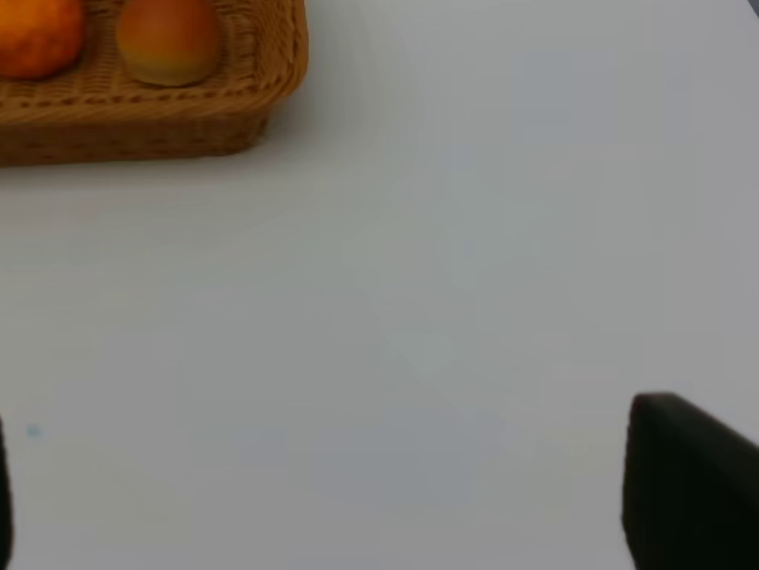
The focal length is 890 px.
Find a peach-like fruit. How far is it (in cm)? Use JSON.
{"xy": [170, 34], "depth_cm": 54.5}
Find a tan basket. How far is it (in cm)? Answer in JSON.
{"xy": [67, 133], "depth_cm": 51.7}
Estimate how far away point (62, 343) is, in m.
0.461
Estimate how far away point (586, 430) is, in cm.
41.1
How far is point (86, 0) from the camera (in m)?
0.630
